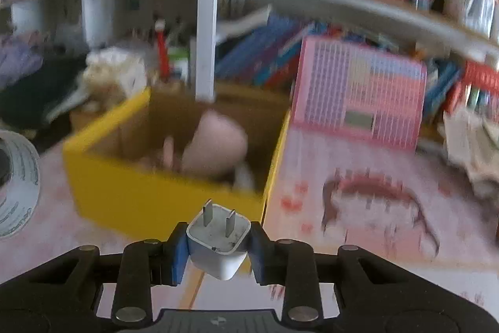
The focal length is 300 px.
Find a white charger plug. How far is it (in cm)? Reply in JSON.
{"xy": [221, 243], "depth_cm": 12.1}
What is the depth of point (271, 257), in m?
0.096
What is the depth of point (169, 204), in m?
0.292
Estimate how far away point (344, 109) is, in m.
0.603
